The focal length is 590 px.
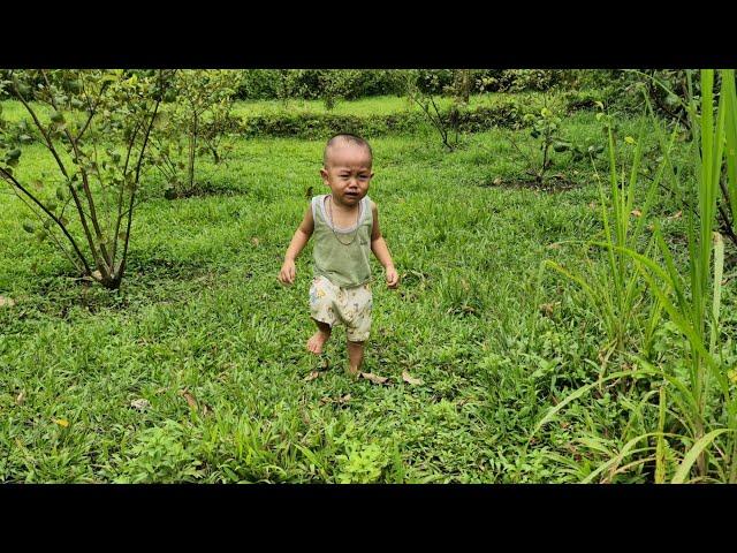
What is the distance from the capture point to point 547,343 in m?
2.81

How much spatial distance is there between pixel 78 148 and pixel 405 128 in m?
7.29

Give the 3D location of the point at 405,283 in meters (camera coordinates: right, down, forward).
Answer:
(0.26, 0.05, 4.05)

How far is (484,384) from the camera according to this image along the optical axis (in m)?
2.72

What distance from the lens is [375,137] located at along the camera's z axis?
33.1 feet

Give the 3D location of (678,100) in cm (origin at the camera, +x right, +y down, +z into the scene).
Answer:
(132, -75, 251)

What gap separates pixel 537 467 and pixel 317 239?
140 centimetres

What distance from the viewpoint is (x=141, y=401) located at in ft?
9.00

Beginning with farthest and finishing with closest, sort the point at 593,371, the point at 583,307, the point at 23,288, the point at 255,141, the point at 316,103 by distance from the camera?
1. the point at 316,103
2. the point at 255,141
3. the point at 23,288
4. the point at 583,307
5. the point at 593,371

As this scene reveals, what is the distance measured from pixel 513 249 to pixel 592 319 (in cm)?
135

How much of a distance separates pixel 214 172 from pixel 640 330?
602 centimetres

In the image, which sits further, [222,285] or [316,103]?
[316,103]

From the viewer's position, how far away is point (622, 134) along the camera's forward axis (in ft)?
24.4

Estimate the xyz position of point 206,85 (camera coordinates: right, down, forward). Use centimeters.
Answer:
(-167, -196, 607)

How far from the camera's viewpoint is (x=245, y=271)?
14.2ft

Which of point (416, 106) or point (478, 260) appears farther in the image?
point (416, 106)

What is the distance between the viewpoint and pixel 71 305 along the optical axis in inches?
148

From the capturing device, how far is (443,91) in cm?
1037

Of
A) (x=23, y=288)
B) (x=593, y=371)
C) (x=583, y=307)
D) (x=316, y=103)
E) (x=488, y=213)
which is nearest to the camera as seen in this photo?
(x=593, y=371)

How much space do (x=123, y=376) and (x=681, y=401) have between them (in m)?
2.46

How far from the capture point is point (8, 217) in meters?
5.50

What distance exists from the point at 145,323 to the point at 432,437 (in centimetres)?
189

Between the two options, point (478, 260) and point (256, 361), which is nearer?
point (256, 361)
